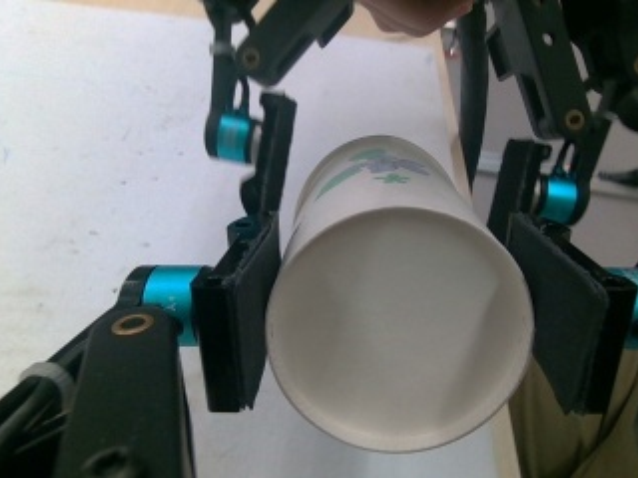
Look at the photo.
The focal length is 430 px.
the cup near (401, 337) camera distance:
8.5 centimetres
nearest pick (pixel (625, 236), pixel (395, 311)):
pixel (395, 311)
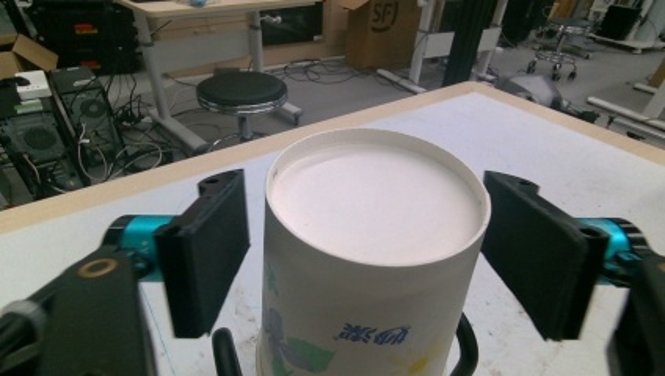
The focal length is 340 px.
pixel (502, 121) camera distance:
58.4 centimetres
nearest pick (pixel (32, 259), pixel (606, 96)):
pixel (32, 259)
